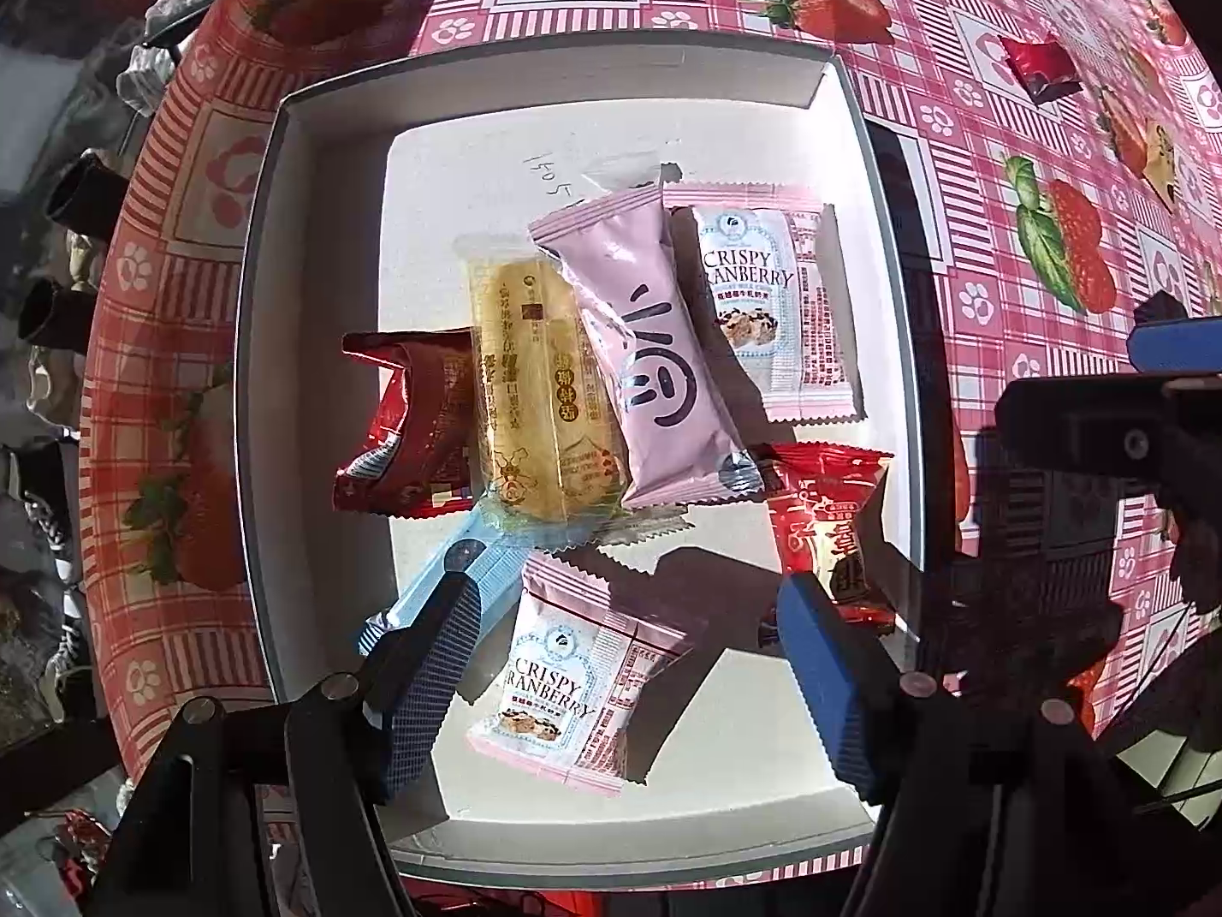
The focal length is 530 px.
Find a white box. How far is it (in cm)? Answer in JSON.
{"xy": [394, 159], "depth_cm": 16.7}
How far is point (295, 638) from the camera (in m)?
0.15
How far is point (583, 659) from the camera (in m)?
0.15
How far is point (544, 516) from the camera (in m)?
0.15
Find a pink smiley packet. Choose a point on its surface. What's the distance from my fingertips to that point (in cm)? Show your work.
Where the fingertips would meet: at (626, 580), depth ≈ 13.1 cm
Pink smiley packet: at (608, 245), depth ≈ 14.1 cm
Forward = object depth − fingertip depth = 14.1 − 13.1 = 1.0 cm
Right of the fingertips ≈ -0.5 cm
Down from the fingertips ≈ -9.0 cm
Distance = √(forward² + right² + down²) = √(1.0² + (-0.5)² + (-9.0)²) = 9.1 cm
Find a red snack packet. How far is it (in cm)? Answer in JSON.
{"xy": [414, 468], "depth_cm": 14.5}
